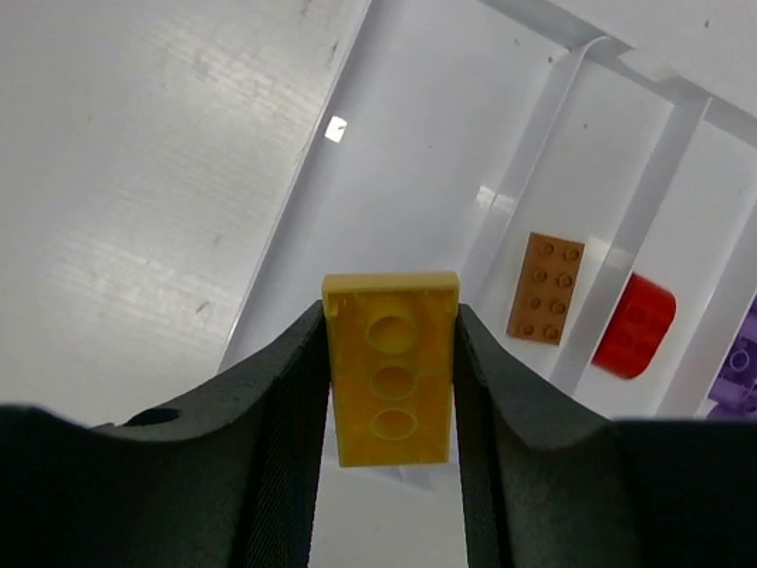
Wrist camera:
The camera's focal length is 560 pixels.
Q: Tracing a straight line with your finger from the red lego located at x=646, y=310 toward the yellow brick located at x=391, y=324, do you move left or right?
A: left
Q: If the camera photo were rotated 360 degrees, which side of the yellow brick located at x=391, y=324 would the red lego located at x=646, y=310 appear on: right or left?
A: right
